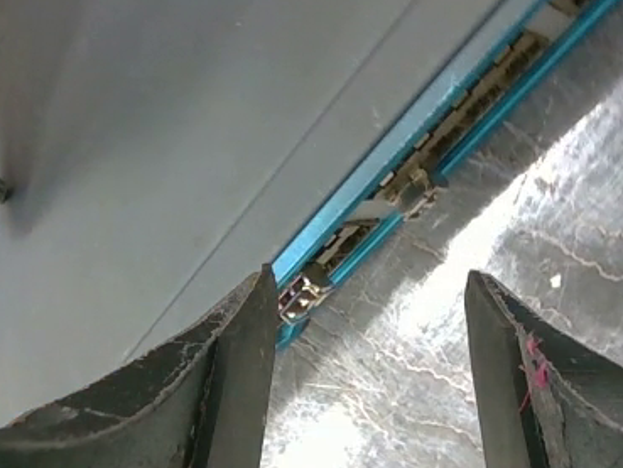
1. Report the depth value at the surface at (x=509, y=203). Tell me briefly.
Approximately 7.0 inches.
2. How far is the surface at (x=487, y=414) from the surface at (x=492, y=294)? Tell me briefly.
Estimated: 0.9 inches.
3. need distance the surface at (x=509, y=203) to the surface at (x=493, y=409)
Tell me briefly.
It comes to 3.1 inches.
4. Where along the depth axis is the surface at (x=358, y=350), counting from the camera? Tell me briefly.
Approximately 8.6 inches.
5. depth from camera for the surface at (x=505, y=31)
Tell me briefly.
That's 5.1 inches.
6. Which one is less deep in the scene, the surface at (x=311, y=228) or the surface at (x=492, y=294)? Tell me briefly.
The surface at (x=492, y=294), by the look of it.
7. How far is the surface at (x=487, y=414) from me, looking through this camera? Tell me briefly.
It's 4.7 inches away.
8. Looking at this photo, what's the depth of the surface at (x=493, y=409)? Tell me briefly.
Estimated at 4.4 inches.
